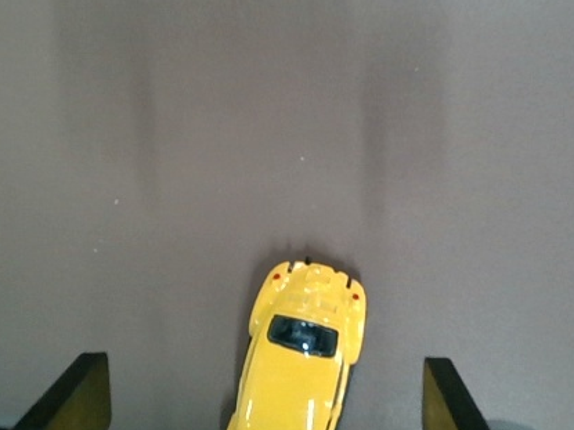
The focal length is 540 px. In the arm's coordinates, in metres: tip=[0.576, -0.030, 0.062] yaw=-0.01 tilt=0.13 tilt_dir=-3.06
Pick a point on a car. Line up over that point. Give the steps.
Car: at (292, 383)
Where the gripper would land: (290, 315)
Offset right in the picture ~ 0.001 m
Offset up in the picture ~ -0.025 m
Picture right, in the arm's axes = (cos(yaw), sin(yaw)) = (cos(-0.01), sin(-0.01)) = (1.000, -0.010)
Picture up, in the arm's axes = (-sin(yaw), cos(yaw)) = (0.010, 1.000)
Move = offset right * picture right + offset up * picture up = 0.001 * (1.000, -0.010) + (-0.025) * (0.010, 1.000) = (0.001, -0.025) m
New position = tip + move = (0.576, -0.030) + (0.001, -0.025) = (0.577, -0.055) m
Distance to move = sqrt(0.001**2 + (-0.025)**2) = 0.025 m
Already lined up (within 0.02 m)? 0.025 >= 0.02, so no
